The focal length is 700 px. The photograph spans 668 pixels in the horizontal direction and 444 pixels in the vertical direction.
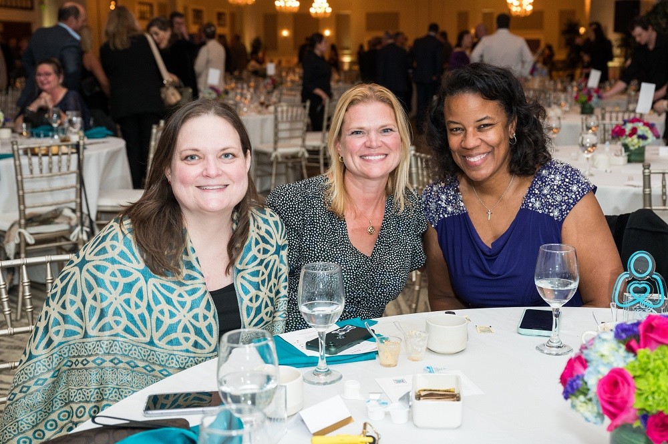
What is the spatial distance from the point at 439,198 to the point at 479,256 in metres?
0.25

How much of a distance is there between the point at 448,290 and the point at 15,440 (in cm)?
150

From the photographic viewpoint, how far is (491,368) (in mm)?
1520

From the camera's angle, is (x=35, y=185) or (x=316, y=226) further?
(x=35, y=185)

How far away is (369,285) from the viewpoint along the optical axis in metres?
2.33

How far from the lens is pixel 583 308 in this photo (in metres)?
1.93

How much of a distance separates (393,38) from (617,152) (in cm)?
810

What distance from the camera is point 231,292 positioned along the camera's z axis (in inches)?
75.9

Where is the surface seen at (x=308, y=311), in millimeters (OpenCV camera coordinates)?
(-52, 182, 1423)

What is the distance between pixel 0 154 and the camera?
4367 mm

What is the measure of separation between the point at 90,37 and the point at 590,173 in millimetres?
6259

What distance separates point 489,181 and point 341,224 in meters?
0.53

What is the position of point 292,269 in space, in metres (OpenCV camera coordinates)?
(-0.14, 0.16, 2.36)

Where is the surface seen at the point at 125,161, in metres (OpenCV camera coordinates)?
(-1.57, -0.46, 5.27)

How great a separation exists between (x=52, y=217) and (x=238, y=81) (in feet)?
26.2

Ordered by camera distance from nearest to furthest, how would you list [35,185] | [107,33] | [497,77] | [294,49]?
[497,77]
[35,185]
[107,33]
[294,49]

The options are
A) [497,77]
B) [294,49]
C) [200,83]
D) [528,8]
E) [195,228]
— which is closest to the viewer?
[195,228]

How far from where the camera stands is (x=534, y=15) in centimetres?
2153

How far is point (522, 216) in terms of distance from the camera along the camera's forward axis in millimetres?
2344

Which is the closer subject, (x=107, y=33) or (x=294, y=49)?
(x=107, y=33)

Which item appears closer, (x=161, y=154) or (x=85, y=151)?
(x=161, y=154)

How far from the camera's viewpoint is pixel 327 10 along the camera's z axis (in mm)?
18328

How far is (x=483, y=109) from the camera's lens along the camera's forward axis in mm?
2305
